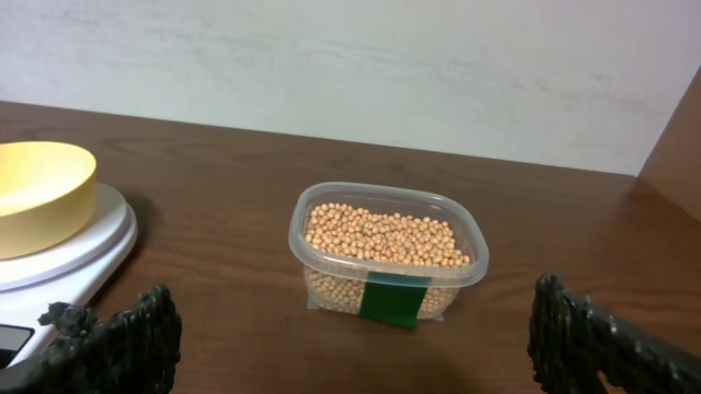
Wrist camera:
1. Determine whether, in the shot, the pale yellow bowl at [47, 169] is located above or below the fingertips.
Above.
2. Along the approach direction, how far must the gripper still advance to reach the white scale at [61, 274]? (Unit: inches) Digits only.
5.7
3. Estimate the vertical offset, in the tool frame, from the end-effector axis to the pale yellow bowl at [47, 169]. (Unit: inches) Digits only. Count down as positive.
1.5
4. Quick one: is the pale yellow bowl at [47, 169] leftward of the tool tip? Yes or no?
Yes.
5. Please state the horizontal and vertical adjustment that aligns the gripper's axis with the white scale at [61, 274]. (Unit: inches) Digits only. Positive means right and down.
[-8.6, 3.7]
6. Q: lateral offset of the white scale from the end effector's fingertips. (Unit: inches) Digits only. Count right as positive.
-8.6
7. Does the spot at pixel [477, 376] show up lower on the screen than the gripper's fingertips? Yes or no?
Yes.
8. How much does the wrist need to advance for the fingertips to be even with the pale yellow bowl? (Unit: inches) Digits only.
8.8
